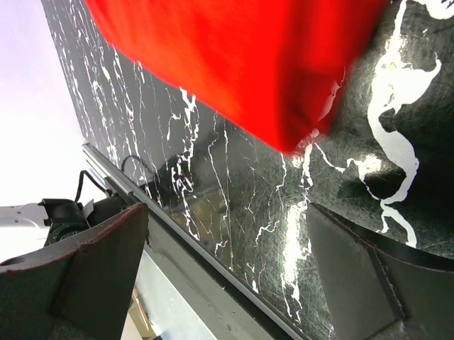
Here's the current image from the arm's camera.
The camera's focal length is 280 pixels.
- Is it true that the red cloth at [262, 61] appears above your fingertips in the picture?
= yes
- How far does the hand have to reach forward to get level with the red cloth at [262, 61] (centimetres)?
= 4.5
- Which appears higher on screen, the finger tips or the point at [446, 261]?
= the finger tips
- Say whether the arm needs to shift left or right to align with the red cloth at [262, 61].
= right
